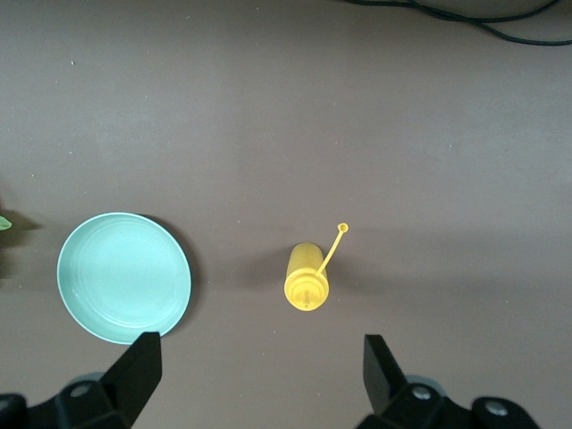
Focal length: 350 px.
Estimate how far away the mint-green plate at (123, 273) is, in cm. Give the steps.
True span: about 19.7 cm
Edge pixels: (61, 293), (186, 260)
Span in pixels = sqrt((186 - 61)^2 + (293 - 260)^2) = 129 px
Distance = focal length * true span / span in pixels = 350 * 19.7 / 129 = 53.4 cm
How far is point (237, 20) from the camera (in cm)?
47.0
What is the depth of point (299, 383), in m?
0.535
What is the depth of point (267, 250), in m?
0.509
